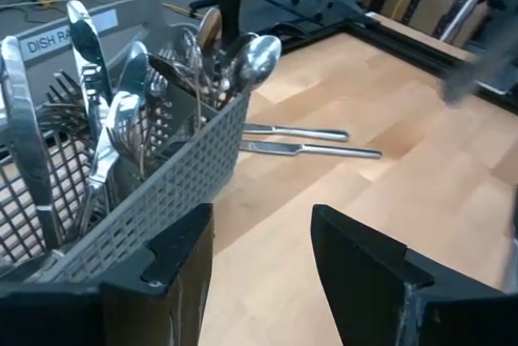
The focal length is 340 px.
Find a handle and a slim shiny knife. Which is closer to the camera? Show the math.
Handle: pixel (345, 151), depth ≈ 46.7 cm
Slim shiny knife: pixel (29, 147), depth ≈ 20.9 cm
Comparison: 20.9 < 46.7
Closer to the camera: slim shiny knife
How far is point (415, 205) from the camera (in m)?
0.41
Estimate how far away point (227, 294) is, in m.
0.31
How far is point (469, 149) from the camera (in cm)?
50.3
